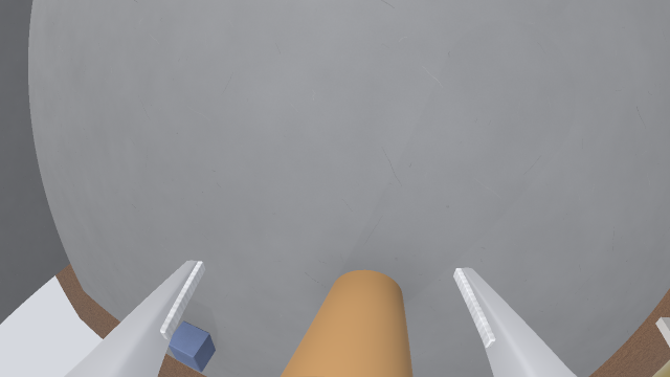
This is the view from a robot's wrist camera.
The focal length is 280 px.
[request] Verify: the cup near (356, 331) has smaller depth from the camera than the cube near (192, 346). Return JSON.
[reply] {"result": true}
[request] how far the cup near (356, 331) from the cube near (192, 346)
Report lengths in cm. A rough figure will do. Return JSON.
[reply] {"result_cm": 25}
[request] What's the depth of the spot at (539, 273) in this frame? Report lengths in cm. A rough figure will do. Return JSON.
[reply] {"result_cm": 16}
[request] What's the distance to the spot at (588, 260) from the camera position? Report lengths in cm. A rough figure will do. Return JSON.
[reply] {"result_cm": 15}
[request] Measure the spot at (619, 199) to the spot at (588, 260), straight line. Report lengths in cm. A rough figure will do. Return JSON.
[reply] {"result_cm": 5}
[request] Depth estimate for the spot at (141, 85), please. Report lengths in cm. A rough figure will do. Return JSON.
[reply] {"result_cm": 17}
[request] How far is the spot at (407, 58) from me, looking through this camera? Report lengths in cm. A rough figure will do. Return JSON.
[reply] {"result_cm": 13}
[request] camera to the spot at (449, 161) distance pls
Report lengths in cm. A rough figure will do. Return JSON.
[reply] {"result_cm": 15}
